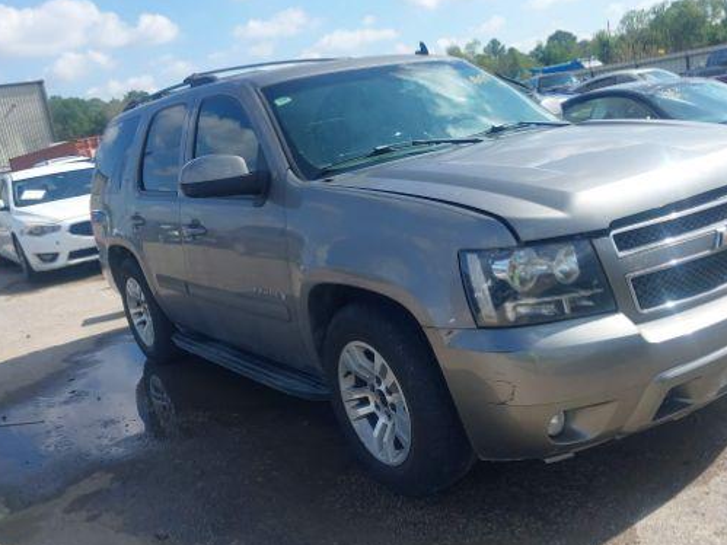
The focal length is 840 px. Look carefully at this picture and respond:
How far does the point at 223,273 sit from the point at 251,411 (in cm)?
102

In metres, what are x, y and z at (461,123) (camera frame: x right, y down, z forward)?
(0.51, -0.79, 4.41)

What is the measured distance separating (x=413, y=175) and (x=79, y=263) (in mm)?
9519

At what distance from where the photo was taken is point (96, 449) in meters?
5.05

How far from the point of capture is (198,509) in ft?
13.1

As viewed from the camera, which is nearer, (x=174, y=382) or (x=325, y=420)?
(x=325, y=420)

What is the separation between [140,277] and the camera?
6213mm

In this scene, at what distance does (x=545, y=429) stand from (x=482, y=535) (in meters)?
0.58

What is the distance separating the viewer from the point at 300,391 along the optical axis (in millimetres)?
4147

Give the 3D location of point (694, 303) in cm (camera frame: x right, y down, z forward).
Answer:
(124, 12, 309)

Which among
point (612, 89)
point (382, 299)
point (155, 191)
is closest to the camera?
point (382, 299)

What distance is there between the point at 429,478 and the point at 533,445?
1.76ft

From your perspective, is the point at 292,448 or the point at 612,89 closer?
the point at 292,448

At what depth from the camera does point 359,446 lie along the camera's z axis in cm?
381

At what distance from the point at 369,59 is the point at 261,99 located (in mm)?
827

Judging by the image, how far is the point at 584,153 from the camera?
3.52m

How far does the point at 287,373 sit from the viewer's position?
443 centimetres

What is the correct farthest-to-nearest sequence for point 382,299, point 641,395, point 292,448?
1. point 292,448
2. point 382,299
3. point 641,395

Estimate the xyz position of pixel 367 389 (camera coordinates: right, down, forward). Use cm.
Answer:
(2, 52, 371)

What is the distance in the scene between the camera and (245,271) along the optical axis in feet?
14.4

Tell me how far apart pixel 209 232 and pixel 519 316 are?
2.25 m

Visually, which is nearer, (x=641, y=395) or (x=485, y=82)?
(x=641, y=395)

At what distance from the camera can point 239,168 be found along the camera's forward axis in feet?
13.0
